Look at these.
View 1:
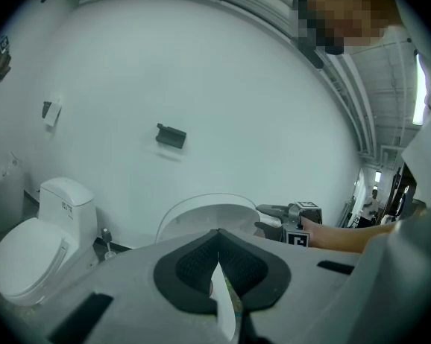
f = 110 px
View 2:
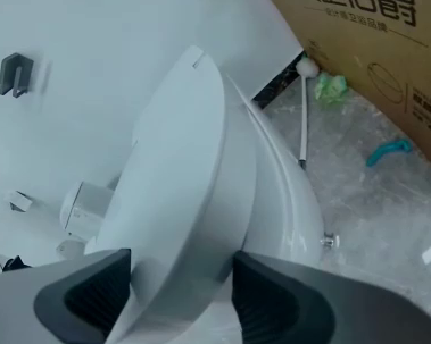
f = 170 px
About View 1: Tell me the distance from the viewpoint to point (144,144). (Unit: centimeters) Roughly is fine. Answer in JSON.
{"result_cm": 62}
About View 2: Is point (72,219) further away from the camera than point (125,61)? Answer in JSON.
{"result": true}
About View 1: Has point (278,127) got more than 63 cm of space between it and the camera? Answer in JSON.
{"result": true}
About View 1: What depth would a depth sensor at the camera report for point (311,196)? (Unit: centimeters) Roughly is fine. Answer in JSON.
{"result_cm": 114}
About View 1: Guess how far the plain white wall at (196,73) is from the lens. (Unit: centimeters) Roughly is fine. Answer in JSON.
{"result_cm": 60}
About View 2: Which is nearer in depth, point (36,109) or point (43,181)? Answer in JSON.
{"result": "point (36,109)"}
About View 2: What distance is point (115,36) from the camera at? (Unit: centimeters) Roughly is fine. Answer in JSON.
{"result_cm": 44}
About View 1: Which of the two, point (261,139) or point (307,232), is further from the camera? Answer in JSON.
{"result": "point (261,139)"}
